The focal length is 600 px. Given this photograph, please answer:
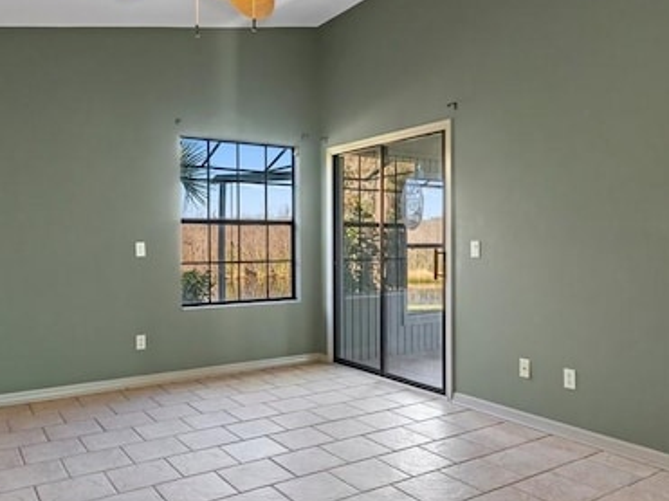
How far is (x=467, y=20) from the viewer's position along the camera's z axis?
170 inches

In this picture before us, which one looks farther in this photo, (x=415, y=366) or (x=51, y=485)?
(x=415, y=366)

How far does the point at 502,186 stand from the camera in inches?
163

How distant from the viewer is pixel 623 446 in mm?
3464

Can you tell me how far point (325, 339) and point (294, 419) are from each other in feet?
5.98

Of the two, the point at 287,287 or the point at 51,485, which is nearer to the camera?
the point at 51,485

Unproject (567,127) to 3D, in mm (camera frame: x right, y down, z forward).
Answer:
(1425, -760, 3700)

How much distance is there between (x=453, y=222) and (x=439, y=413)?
4.55ft

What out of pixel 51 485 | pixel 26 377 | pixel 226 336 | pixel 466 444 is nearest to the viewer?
pixel 51 485

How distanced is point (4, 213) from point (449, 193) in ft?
11.0

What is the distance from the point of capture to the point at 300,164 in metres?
5.85

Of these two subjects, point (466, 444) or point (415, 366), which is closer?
point (466, 444)

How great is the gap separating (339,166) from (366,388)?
212cm

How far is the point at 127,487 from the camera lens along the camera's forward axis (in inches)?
120

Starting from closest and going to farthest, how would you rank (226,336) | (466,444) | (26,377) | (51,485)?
(51,485)
(466,444)
(26,377)
(226,336)

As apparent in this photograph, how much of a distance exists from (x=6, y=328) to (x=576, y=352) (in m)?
4.03

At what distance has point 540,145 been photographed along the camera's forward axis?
3.86 meters

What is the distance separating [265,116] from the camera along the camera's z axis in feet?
18.5

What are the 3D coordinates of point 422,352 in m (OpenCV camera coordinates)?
(0.72, 0.83, 4.95)

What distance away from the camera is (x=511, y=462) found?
3368 millimetres

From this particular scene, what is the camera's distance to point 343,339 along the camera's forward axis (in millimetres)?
5796

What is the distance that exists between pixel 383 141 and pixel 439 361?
1.89 meters

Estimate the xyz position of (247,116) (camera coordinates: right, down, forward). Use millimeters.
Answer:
(-809, -1253, 5524)
